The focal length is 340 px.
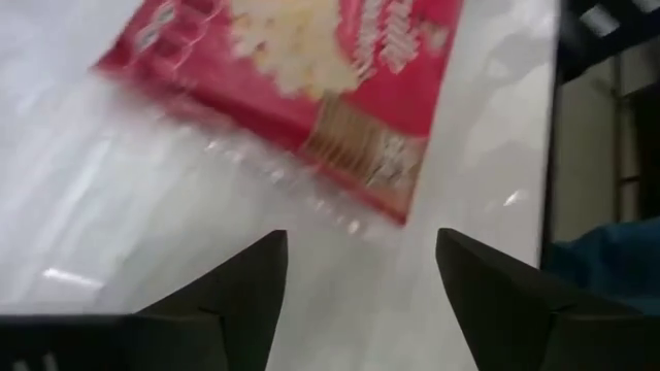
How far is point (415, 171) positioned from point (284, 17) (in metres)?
0.069

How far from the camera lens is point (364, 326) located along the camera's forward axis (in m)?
0.115

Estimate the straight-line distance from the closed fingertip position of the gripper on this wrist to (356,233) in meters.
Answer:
0.012

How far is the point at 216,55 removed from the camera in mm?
99

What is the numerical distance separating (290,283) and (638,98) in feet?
8.004

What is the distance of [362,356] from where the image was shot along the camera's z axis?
0.367 feet

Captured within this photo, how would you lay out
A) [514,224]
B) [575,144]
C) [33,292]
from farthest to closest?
[575,144] > [514,224] > [33,292]

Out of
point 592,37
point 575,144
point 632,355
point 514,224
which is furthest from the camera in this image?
point 575,144

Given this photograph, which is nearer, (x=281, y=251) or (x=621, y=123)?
(x=281, y=251)

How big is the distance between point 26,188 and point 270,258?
0.219ft

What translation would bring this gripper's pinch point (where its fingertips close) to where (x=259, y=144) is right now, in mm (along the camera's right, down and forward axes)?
(-35, -34, 4)

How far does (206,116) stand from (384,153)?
5.8 centimetres

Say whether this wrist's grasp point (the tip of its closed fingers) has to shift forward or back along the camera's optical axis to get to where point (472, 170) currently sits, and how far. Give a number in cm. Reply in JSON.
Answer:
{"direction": "forward", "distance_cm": 4.2}

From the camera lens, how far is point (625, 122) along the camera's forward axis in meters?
1.701

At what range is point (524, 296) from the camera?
6.4 cm

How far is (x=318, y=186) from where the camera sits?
11.8cm

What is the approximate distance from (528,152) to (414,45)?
8.7 centimetres

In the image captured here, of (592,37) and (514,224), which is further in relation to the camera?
(592,37)

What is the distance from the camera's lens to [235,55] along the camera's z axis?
102 mm

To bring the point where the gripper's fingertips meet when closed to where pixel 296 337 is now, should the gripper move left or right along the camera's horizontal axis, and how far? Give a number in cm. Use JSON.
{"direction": "left", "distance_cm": 2.2}

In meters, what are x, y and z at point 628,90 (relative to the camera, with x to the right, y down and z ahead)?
(1.594, -0.531, 1.779)

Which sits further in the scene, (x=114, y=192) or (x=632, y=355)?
(x=114, y=192)

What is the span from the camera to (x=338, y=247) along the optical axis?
0.385 feet

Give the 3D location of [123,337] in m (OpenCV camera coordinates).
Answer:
(-0.023, 0.016, 0.036)

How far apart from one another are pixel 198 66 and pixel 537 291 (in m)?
0.102

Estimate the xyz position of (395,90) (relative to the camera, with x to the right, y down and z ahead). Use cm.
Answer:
(2.3, -3.6, 12.1)

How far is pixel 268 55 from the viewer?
4.16 inches
